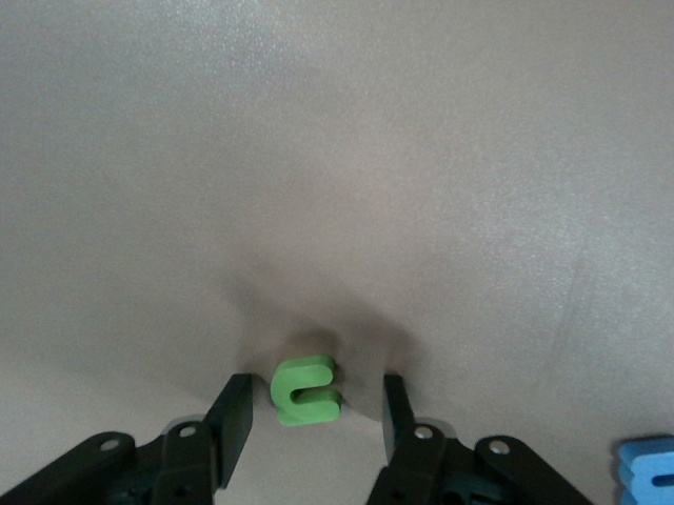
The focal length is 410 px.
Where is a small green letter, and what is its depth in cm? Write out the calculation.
Pixel: (300, 405)
Edges: (300, 357), (310, 423)
Size in pixels = sqrt((310 - 300)**2 + (423 - 357)**2) = 67 px
Physical size ~ 2.5 cm
Distance = focal length * physical size / size in pixels = 410 * 2.5 / 67 = 15.3 cm
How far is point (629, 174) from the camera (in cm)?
13.3
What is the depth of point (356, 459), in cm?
16.1
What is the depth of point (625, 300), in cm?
14.2
